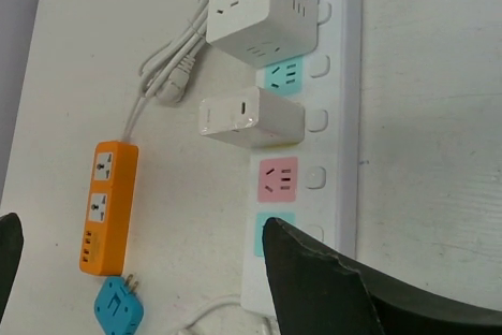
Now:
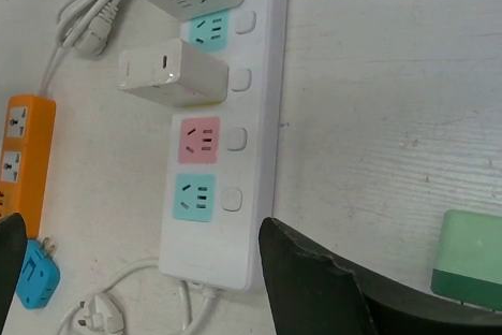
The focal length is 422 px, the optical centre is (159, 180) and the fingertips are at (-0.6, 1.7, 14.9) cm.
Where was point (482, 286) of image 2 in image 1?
out of view
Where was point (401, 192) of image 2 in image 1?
[497, 228]
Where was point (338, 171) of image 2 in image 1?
[424, 207]
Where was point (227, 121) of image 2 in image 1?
[306, 161]
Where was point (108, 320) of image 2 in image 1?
out of view
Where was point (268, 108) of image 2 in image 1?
[346, 147]
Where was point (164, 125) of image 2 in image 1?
[243, 166]
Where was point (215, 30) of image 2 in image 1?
[289, 75]
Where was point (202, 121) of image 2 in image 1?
[280, 162]
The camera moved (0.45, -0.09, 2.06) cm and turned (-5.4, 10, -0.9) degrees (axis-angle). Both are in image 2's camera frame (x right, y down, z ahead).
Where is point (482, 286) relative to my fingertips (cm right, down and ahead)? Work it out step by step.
Same point in image 1: out of view, so can't triangulate
Depth by eye ≈ 20.0 cm
Right of the camera ≈ 15.6 cm
Down from the camera ≈ 5.1 cm
Offset = (right, down, depth) - fingertips = (15.6, 5.1, 20.0) - (-0.6, 1.7, 14.9) = (16.2, 3.4, 5.1) cm
Is that point where the fingertips would close? no
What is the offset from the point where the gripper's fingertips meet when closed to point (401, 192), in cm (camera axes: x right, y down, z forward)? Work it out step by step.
Same point in image 1: (497, 228)
Lens distortion: too large to triangulate
Depth by eye ≈ 24.9 cm
Right of the camera ≈ 14.5 cm
Down from the camera ≈ 0.8 cm
Offset = (right, down, depth) - fingertips = (14.5, 0.8, 24.9) - (-0.6, 1.7, 14.9) = (15.1, -0.9, 10.0) cm
Is that point where the fingertips would close? no
